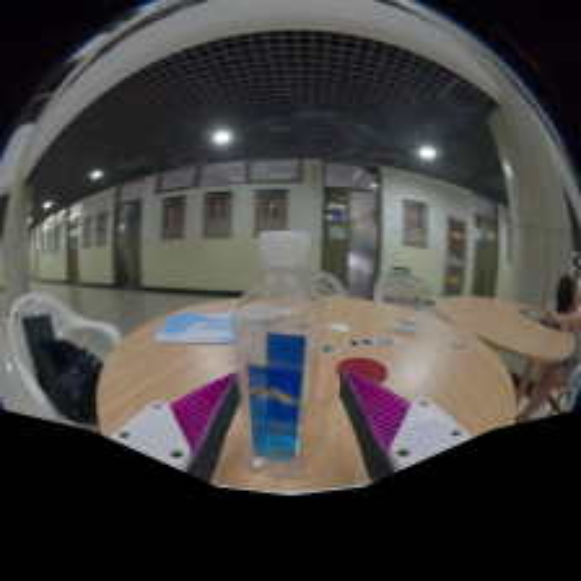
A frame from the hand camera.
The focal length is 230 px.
please estimate depth for the spot at pixel (x=291, y=226)
Measure in m.
Approximately 4.9 m
Quick one: the spot at pixel (x=392, y=457) or the spot at pixel (x=234, y=247), which is farther out from the camera?
The spot at pixel (x=234, y=247)
Range to the spot at pixel (x=234, y=289)? Measure in m.
Approximately 5.1 m
In this picture, how far from the camera is the spot at pixel (x=320, y=211)? Measure in m.
Approximately 4.8 m
how far the spot at pixel (x=320, y=211) from the spot at pixel (x=258, y=229)
Measure in m.
Approximately 1.4 m
Give an estimate of the distance between the spot at pixel (x=234, y=247) and the spot at pixel (x=291, y=226). Measure in m.
Approximately 1.3 m
Depth check: which is nearer the camera, the spot at pixel (x=143, y=437) or the spot at pixel (x=258, y=229)?
The spot at pixel (x=143, y=437)
